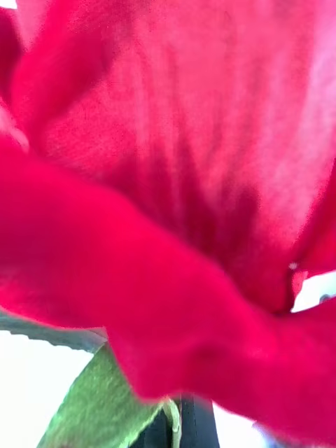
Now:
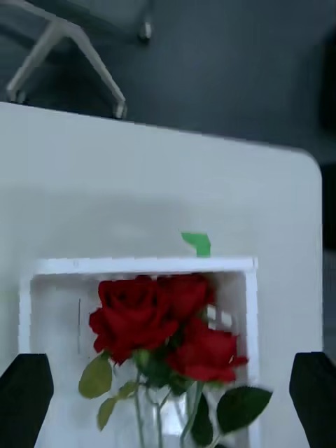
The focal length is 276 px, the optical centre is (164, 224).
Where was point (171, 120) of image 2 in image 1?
out of view
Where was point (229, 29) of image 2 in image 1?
out of view
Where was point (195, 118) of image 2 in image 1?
out of view
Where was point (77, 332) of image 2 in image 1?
out of view
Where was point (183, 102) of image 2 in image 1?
out of view
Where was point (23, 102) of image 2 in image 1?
out of view
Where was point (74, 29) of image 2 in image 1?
out of view
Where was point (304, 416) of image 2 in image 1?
on the gripper
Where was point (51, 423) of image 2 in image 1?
out of view
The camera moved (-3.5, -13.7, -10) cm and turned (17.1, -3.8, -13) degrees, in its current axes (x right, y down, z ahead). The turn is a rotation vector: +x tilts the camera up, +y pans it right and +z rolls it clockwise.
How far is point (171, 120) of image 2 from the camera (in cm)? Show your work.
In image 1: out of view, so can't triangulate
Depth ≈ 126.1 cm
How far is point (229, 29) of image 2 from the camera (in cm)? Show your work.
In image 1: out of view, so can't triangulate
Depth ≈ 139.2 cm
